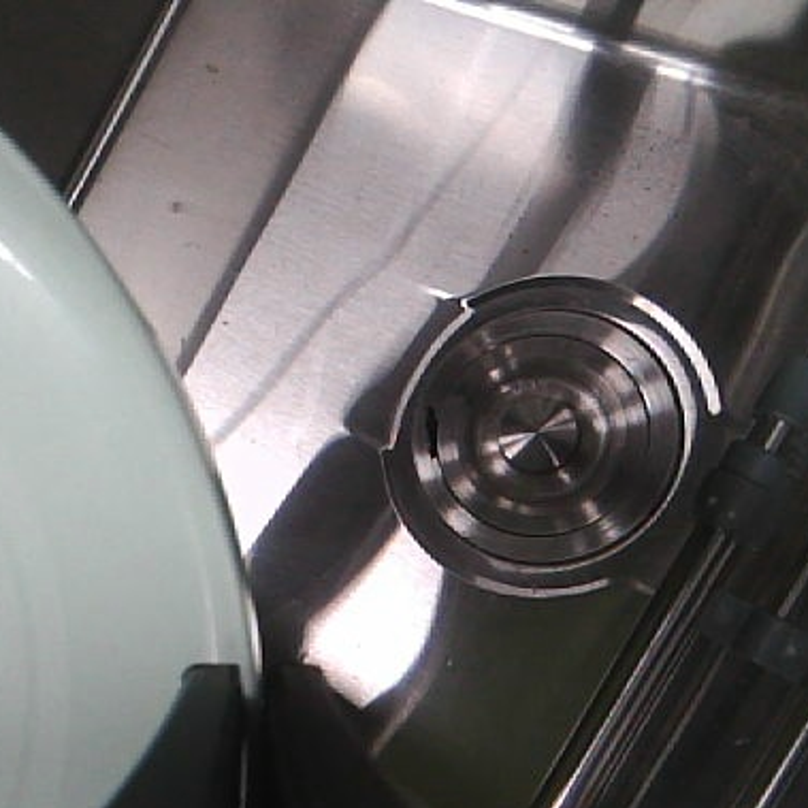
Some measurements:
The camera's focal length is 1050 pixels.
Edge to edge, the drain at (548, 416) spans twelve centimetres.
